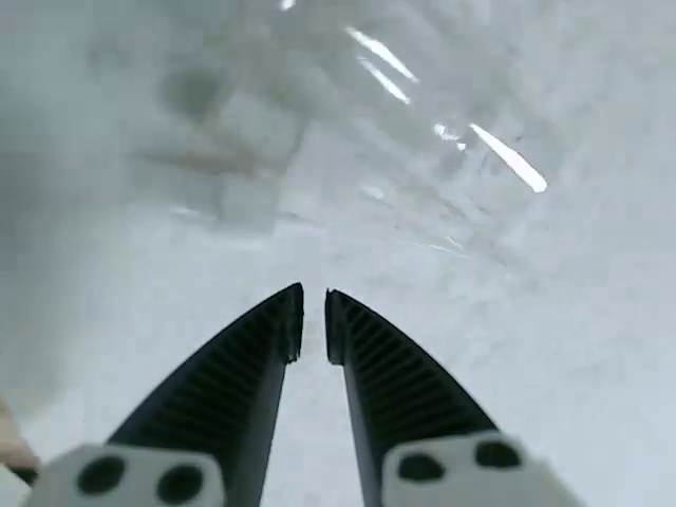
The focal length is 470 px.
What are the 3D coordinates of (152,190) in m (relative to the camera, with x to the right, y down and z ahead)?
(-0.071, -0.023, 0.174)

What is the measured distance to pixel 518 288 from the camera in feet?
0.732

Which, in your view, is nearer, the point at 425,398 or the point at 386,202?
the point at 425,398

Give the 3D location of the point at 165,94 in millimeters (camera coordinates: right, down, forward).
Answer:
(-63, -55, 164)

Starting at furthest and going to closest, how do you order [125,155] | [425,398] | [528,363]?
[528,363], [125,155], [425,398]

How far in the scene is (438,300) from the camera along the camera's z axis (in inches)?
8.49

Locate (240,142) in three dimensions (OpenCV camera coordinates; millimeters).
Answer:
(-40, -41, 176)

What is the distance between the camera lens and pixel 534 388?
0.244 m

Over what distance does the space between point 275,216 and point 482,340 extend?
4.54 inches

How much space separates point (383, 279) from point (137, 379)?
0.111m

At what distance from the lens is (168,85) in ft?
0.536

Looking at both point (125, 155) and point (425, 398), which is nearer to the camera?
point (425, 398)

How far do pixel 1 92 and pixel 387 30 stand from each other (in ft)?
0.426

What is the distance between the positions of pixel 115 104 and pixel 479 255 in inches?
6.13

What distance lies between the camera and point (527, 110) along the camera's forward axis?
20.1 centimetres

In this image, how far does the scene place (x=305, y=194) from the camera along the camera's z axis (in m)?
0.189

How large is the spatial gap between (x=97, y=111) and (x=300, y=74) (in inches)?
2.77

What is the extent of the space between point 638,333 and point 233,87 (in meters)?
0.234

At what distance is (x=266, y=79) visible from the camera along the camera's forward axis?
17.2cm

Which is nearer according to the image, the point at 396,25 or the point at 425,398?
the point at 425,398

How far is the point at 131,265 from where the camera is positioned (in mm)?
181

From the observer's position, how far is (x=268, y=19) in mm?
166

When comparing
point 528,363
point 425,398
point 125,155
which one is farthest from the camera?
point 528,363
